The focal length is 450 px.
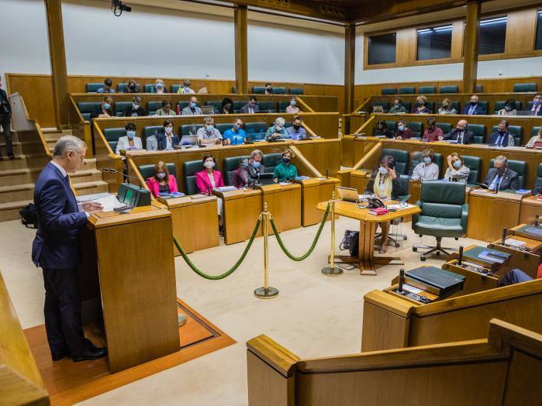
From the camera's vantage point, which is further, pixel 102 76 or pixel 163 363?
pixel 102 76

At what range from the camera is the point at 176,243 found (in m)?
3.63

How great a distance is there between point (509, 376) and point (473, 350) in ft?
0.30

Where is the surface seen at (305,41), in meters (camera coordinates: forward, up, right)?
(14.63, 5.31, 1.12)

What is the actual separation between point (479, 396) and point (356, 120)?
10.2 metres

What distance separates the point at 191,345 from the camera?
3.48m

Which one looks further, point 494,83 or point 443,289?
point 494,83

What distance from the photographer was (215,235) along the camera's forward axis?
19.4 ft

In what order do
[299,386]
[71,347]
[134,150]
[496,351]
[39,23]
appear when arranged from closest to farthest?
1. [496,351]
2. [299,386]
3. [71,347]
4. [134,150]
5. [39,23]

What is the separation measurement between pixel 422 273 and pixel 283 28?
12800 millimetres

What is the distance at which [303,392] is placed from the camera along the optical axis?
1673 mm

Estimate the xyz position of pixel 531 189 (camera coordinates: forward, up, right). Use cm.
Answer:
(601, 19, 356)

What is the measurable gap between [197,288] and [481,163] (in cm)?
456

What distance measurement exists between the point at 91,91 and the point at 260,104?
387cm

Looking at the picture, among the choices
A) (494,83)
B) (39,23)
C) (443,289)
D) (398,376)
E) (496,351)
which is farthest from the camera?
(494,83)

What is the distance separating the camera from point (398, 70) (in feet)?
45.9

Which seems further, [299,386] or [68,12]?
[68,12]

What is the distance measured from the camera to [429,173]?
678 centimetres

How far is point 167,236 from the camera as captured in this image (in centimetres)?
315

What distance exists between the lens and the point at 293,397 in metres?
1.68

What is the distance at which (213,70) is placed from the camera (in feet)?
41.7

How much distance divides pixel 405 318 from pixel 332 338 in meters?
1.56

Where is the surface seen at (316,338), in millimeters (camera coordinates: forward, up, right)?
(3581, -1095, 369)
